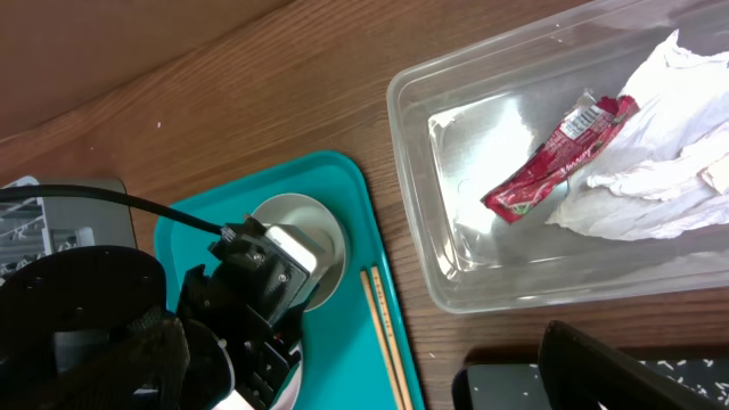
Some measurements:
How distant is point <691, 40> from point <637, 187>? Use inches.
5.1
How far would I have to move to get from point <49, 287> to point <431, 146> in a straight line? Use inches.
12.2
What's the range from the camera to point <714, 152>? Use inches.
10.7
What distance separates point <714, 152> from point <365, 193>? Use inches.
11.1
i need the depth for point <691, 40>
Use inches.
11.6
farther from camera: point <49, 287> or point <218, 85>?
point <218, 85>
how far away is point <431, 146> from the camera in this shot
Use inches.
14.6
